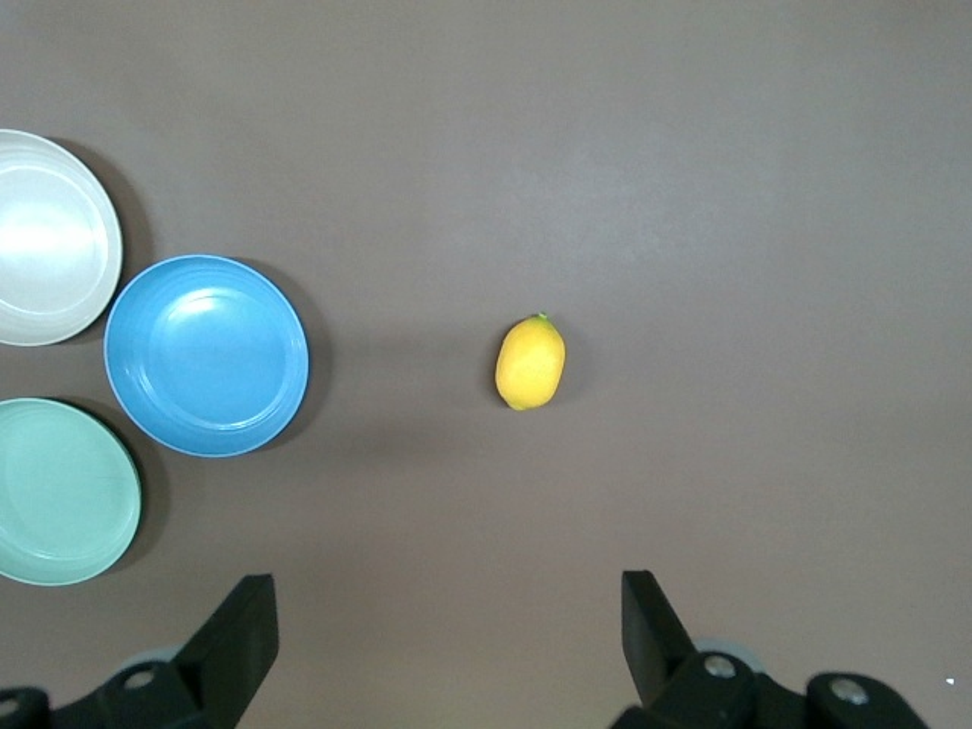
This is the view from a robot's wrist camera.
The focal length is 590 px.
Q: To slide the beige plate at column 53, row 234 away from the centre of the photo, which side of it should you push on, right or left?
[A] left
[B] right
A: B
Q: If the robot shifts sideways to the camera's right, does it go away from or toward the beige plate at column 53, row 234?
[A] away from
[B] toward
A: A
